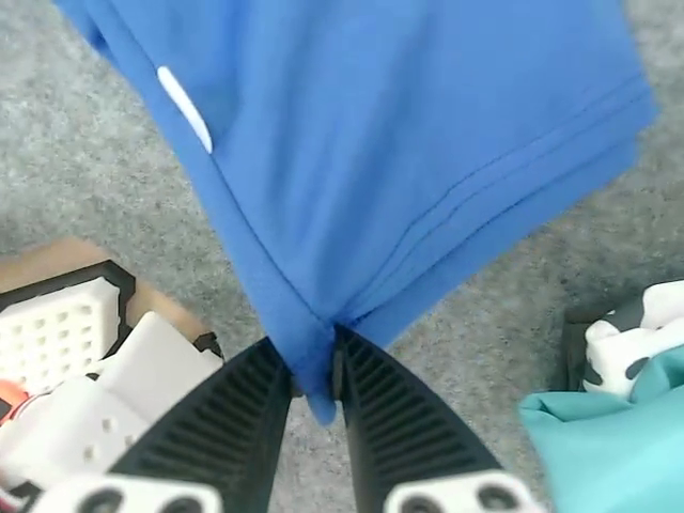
Guess how far pixel [214, 403] is from the lens.
I'd estimate 9.8cm.

Guess how far the blue shirt at [406, 140] is from the lens.
I'd estimate 15.8cm.

Guess how far pixel [408, 448] is from the lens.
I'd estimate 8.8cm.

Guess how far pixel [457, 295] is from the lens.
I'd estimate 20.9cm.

